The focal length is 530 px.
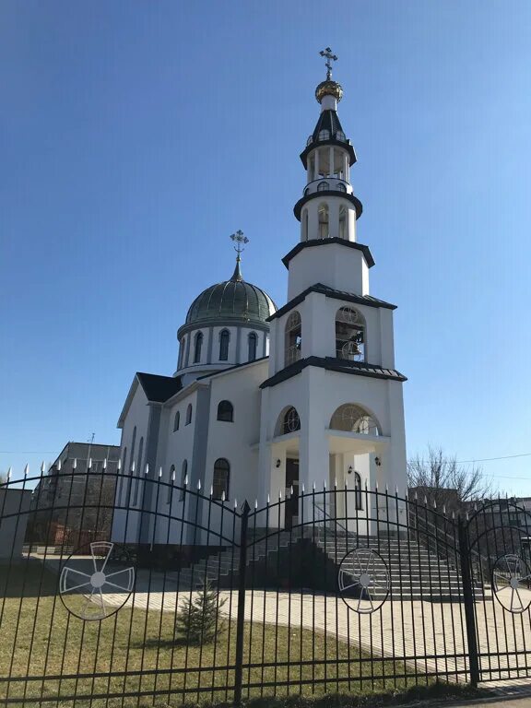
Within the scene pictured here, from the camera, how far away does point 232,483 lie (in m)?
22.1

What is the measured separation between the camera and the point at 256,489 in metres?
22.3

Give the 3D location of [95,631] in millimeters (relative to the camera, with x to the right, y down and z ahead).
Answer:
(-3028, 4948, 9414)

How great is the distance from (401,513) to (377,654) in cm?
1135

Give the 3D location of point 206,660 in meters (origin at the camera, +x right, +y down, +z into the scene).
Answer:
(-0.81, 4.25, 7.32)

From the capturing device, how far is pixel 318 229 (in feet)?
77.0

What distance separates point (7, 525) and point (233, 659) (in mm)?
17013

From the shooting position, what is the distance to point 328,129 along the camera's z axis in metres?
25.0

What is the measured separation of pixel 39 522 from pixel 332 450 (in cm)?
2554

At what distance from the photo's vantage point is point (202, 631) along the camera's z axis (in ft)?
24.0

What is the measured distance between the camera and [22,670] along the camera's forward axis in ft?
21.9

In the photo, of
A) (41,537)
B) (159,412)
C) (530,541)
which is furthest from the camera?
(41,537)

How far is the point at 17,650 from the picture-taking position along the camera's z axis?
7.86 meters

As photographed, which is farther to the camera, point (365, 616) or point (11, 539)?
point (11, 539)

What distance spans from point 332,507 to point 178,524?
710cm

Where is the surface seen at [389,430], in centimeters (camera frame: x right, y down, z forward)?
(454, 278, 1934)

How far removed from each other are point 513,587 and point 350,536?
30.7 ft

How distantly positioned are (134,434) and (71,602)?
56.7 feet

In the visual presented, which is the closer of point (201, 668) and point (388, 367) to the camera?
point (201, 668)

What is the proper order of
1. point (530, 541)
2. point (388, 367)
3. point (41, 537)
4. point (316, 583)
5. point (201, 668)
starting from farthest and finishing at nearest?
point (41, 537)
point (388, 367)
point (316, 583)
point (530, 541)
point (201, 668)

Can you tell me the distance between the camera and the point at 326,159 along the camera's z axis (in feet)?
81.8

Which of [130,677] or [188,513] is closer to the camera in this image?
[130,677]

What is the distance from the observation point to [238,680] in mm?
5586
